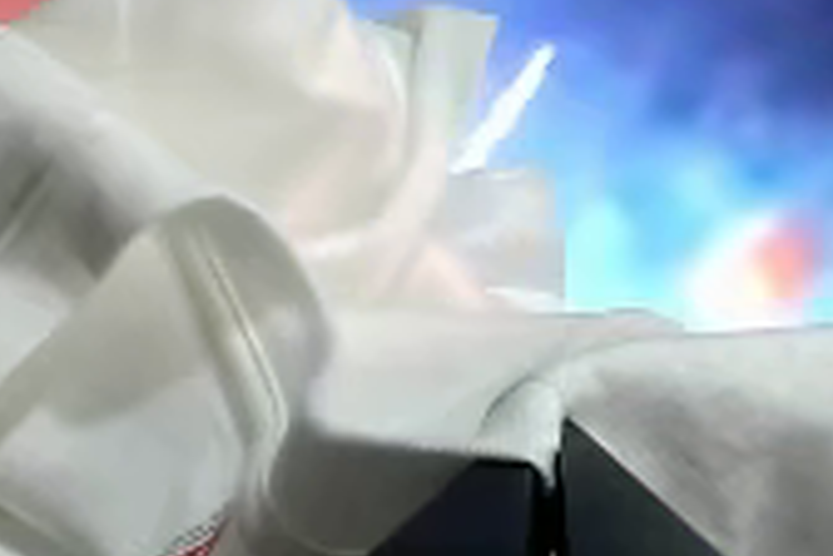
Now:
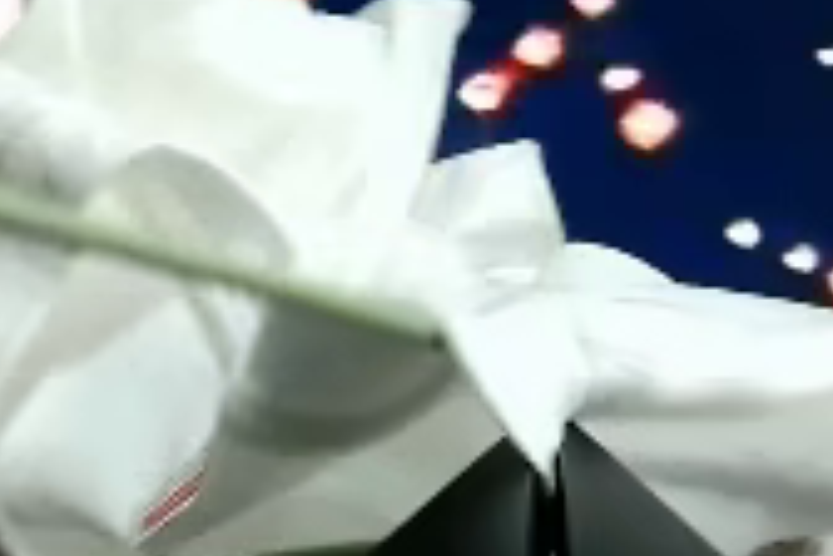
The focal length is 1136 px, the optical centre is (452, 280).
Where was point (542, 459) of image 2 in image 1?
moved
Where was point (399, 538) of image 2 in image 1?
on the gripper
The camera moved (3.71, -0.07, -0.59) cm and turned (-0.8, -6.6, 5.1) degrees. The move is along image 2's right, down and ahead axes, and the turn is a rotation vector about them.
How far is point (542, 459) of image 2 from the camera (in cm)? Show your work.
Match in image 1: it moved, so can't triangulate
Depth ≈ 14.6 cm
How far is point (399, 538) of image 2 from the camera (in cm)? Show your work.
Match in image 1: it moves with the camera, so can't triangulate
Depth ≈ 12.4 cm
